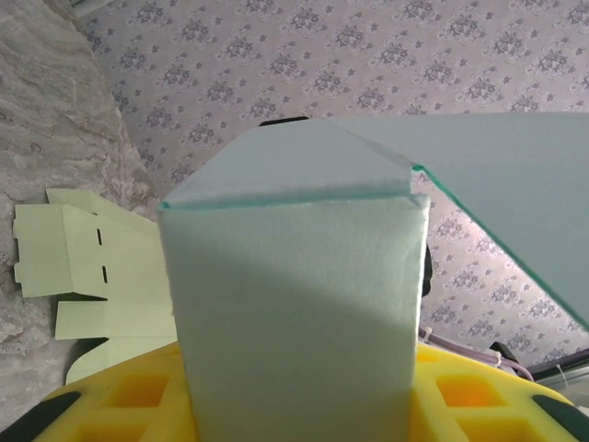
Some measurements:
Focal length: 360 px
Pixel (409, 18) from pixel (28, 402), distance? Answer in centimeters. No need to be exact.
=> 75 cm
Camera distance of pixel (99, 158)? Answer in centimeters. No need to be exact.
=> 51 cm
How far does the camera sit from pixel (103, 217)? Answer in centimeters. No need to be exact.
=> 42 cm
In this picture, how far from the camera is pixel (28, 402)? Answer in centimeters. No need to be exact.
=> 29 cm
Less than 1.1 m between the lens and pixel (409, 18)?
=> yes
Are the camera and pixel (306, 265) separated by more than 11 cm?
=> no
